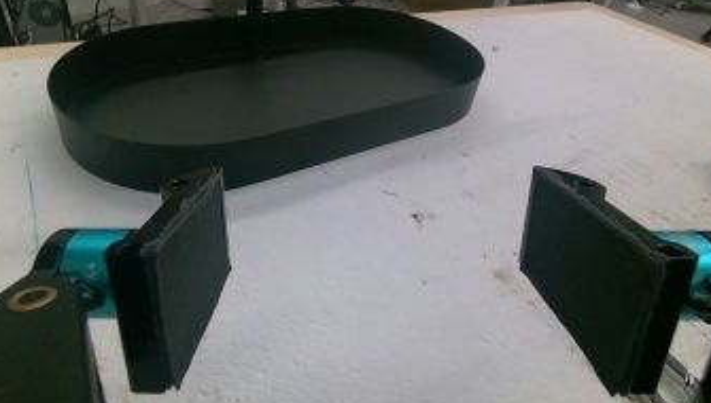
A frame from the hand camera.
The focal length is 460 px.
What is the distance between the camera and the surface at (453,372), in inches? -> 7.0 in.
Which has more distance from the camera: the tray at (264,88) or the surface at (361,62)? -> The surface at (361,62).
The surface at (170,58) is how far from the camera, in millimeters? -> 324 mm.
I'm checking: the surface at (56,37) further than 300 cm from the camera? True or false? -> False.
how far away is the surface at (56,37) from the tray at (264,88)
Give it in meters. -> 1.399 m.
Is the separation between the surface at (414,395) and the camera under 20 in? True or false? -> True.
